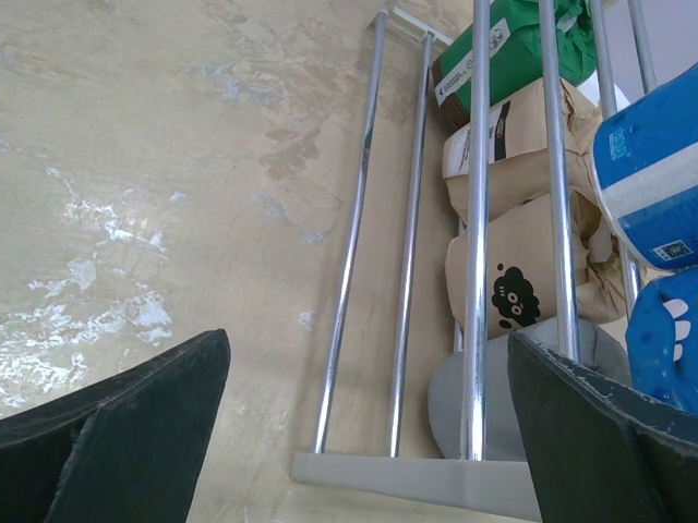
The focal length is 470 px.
Please estimate how far the point at (404, 138) lies from the point at (304, 415).
1: 28.6 cm
2: 43.5 cm
3: 18.8 cm
1
Could you estimate how far the point at (404, 138) is from the camera?
1: 13.3 cm
2: 25.2 cm
3: 47.8 cm
3
What's the camera's distance to the point at (192, 373)?
1: 21.6 cm
2: 12.4 cm
2
Let me know the depth of the point at (225, 324).
1: 53.3 cm
2: 34.2 cm
2
Which sits in front relative to the camera, the point at (632, 238) or the point at (165, 449)?
1: the point at (632, 238)
2: the point at (165, 449)
2
distance from camera to the point at (304, 415)?
1: 23.3 cm
2: 34.5 cm
2
In this picture, how far from the camera is the point at (269, 246)?
1: 65.9 cm
2: 37.6 cm
2
Judging from the image, how far is the point at (192, 373) from the point at (632, 238)?
1: 33.7 cm
2: 23.6 cm
3: 48.0 cm
2
